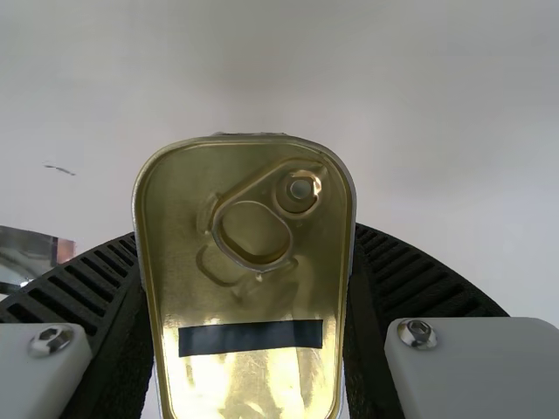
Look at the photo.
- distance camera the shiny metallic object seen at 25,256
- 286 millimeters
